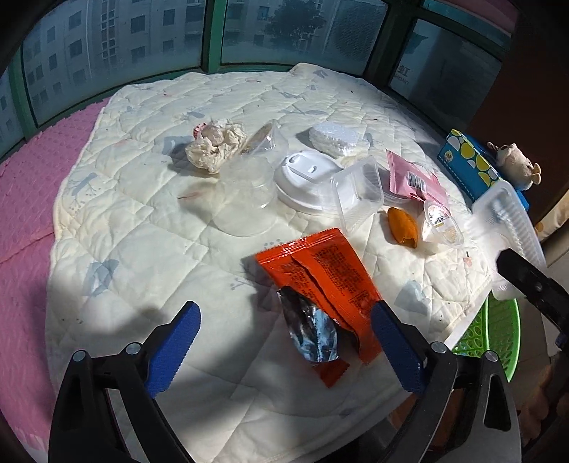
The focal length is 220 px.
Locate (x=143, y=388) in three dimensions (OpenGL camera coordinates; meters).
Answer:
(-0.043, -0.045, -0.045)

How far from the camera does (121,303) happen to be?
13.5 cm

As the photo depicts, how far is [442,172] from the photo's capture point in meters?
0.341

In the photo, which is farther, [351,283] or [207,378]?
[351,283]

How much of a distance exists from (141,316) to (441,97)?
3.803 ft

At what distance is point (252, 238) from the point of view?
0.624ft

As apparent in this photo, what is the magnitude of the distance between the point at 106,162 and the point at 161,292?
0.685ft

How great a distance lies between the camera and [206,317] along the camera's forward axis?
5.77 inches

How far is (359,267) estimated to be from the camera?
174 mm

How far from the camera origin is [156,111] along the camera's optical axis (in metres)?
0.290

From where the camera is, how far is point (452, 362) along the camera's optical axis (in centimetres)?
5.3

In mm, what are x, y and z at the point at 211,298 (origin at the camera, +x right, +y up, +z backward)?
(-54, -42, -155)

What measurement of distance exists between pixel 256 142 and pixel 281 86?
337 mm

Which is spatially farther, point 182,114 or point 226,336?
point 182,114

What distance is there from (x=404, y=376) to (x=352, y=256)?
0.124 meters

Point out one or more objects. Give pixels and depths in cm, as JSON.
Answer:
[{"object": "white lid", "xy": [306, 178], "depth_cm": 22.0}, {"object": "orange peel", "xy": [401, 226], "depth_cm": 20.7}, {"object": "orange wrapper", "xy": [320, 274], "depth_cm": 16.1}]

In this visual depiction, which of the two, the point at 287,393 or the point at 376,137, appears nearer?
the point at 287,393

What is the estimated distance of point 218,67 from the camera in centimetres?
44.8
